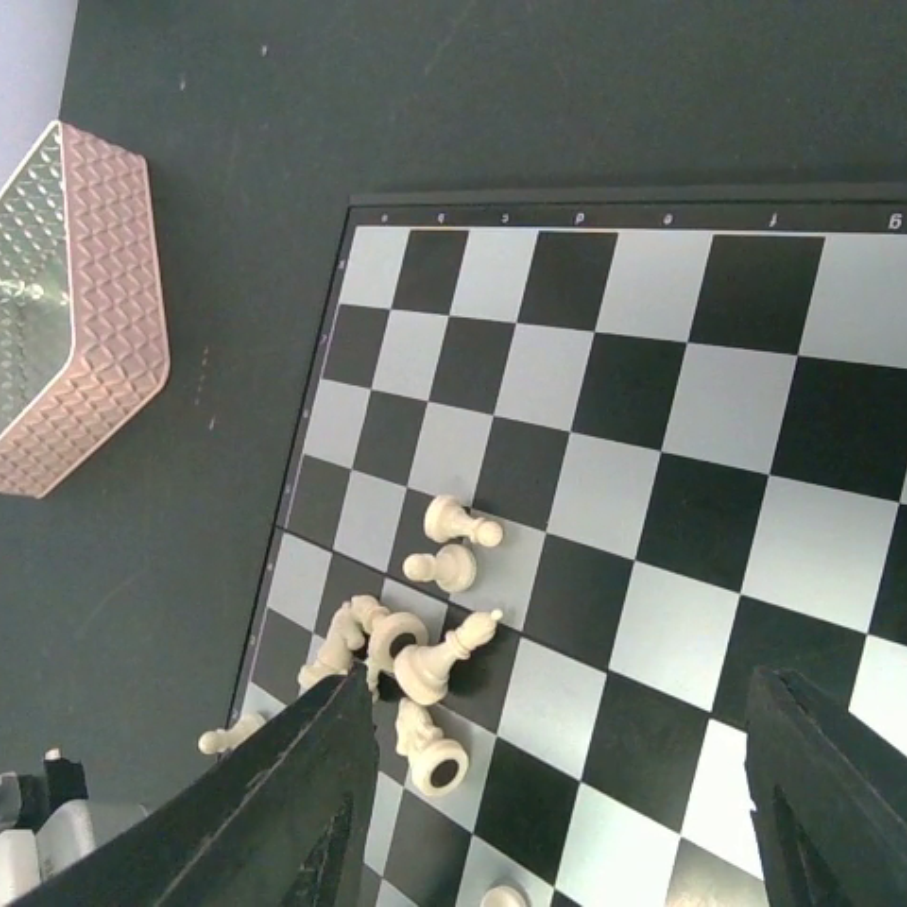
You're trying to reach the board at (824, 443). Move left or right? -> right
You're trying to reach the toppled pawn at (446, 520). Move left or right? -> left
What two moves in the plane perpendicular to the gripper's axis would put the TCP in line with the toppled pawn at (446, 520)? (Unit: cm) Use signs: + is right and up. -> -3.4, -4.9
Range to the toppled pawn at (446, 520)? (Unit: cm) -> 23.4
